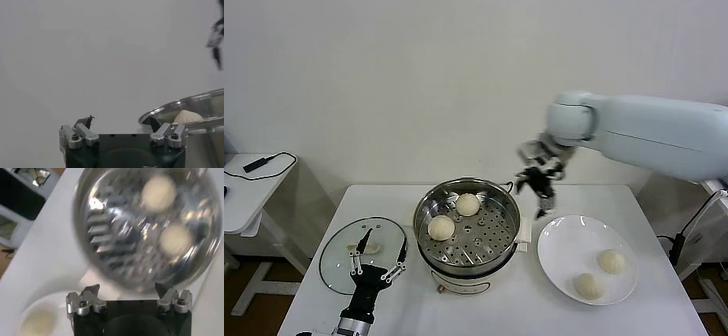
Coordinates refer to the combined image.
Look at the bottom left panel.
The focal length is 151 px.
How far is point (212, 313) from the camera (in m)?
0.533
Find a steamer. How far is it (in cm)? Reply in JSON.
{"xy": [114, 236], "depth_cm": 34.2}
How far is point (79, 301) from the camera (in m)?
0.155
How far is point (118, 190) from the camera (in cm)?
34.7
